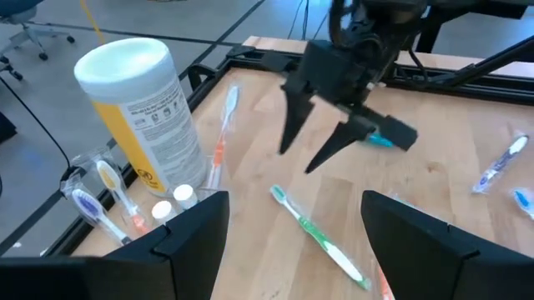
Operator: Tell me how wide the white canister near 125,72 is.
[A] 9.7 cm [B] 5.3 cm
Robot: [A]
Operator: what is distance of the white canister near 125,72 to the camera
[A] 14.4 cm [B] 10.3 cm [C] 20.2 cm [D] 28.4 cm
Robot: [D]
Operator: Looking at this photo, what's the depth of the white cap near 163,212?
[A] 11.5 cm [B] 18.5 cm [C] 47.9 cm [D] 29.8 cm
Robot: [D]
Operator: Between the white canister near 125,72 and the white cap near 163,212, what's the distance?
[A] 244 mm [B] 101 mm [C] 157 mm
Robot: [C]
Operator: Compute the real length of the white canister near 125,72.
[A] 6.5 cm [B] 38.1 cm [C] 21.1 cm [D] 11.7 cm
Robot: [C]
